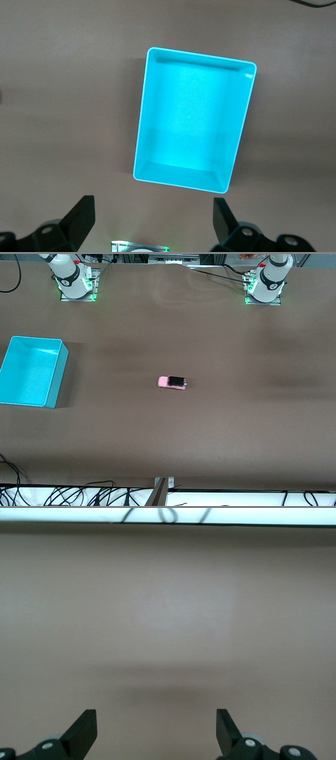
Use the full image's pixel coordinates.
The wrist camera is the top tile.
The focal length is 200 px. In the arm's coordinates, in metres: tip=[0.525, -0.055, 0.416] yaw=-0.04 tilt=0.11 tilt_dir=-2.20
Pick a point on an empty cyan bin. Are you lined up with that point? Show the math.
Empty cyan bin: pixel (142, 120)
Going straight down, the gripper lands at: (173, 117)
Offset right in the image: about -0.071 m
Offset up in the image: about 0.004 m
Image right, in the arm's axes = (cos(yaw), sin(yaw)) = (cos(-0.04), sin(-0.04)) = (0.999, -0.040)
Image up, in the arm's axes = (-sin(yaw), cos(yaw)) = (0.040, 0.999)
Move = offset right * image right + offset up * image up = -0.071 * (0.999, -0.040) + 0.004 * (0.040, 0.999) = (-0.071, 0.007) m
New position = tip + move = (0.525, -0.055) + (-0.071, 0.007) = (0.454, -0.048) m
Distance to move = sqrt((-0.071)^2 + 0.007^2) = 0.071 m
Lined up (within 0.02 m)? 0.071 >= 0.02, so no
